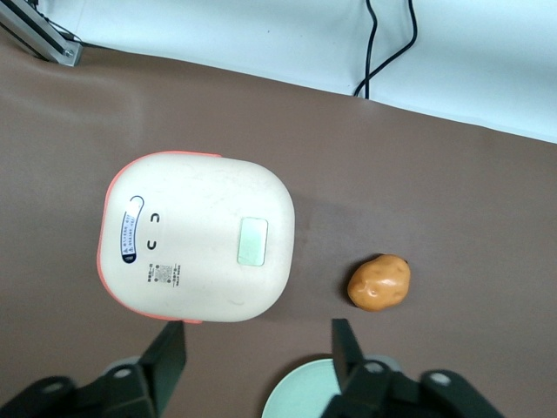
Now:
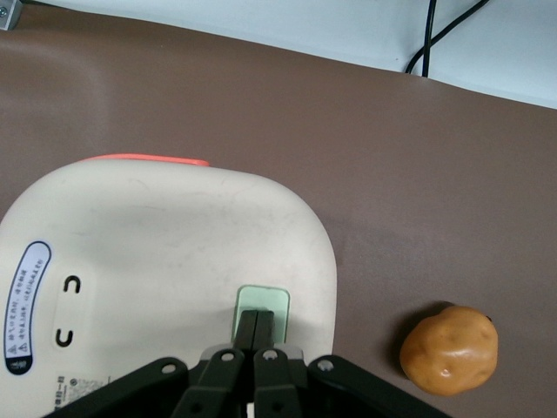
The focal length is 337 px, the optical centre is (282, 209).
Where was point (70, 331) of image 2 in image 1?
[155, 241]
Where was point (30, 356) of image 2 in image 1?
[134, 254]
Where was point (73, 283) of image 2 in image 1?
[155, 217]
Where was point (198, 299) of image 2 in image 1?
[221, 224]
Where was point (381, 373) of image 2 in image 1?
[336, 302]
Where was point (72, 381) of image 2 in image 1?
[156, 266]
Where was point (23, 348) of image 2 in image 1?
[131, 250]
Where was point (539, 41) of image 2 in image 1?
[446, 74]
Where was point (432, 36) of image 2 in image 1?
[372, 69]
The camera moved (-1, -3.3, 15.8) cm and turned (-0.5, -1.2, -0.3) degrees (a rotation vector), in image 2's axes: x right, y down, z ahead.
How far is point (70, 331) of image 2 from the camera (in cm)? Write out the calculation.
Match in image 1: (155, 241)
Lens distortion: small
Corrected for the turn = (155, 241) rotated by (0.5, 1.2, 0.3) degrees = (163, 237)
Parallax in y = 237 - 331 = -94 px
Pixels from centre = 237 - 209 = 28 px
Depth = (focal length * move down - pixels from centre * move ahead) / parallax = (337 * (-3.3) - 28 * 15.8) / (-94) = (-1112.1 - 442.4) / (-94) = -1554.5 / (-94) = 16.5 cm
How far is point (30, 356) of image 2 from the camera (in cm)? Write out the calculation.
Match in image 1: (134, 254)
Lens distortion: small
Corrected for the turn = (134, 254) rotated by (0.5, 1.2, 0.3) degrees = (142, 250)
Parallax in x = 142 - 30 = 112 px
Pixels from centre = 142 - 282 = -140 px
Depth = (focal length * move right - pixels from centre * move ahead) / parallax = (337 * (-1) - (-140) * 15.8) / 112 = (-337 - (-2212)) / 112 = 1875 / 112 = 16.7 cm
